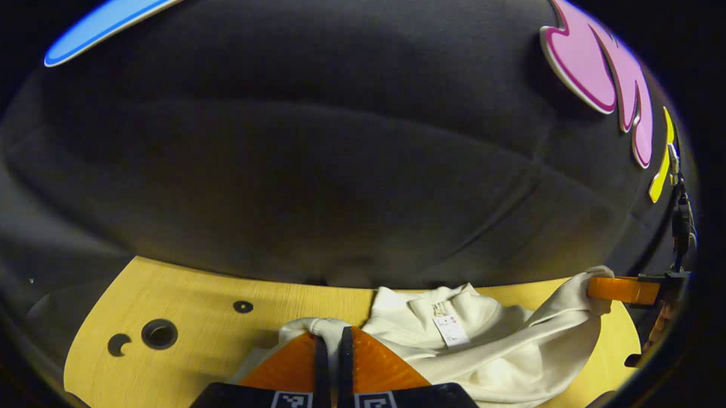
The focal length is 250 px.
Q: Give the pixel coordinates of the pale wooden bench.
A: 188,307
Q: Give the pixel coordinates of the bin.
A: I can't find the bin in this picture.
